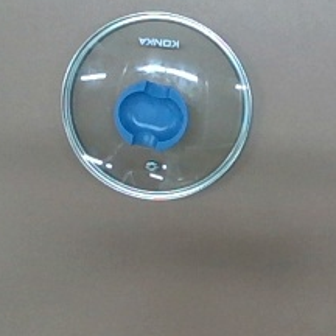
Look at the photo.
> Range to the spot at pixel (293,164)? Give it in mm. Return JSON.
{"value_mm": 556}
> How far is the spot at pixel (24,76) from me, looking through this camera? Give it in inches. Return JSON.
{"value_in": 22.2}
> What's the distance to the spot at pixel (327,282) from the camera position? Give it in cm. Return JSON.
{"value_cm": 58.2}
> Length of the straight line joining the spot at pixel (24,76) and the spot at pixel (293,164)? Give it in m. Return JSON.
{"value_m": 0.259}
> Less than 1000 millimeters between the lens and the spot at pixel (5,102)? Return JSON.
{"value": true}
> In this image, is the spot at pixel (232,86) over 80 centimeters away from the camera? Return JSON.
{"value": false}
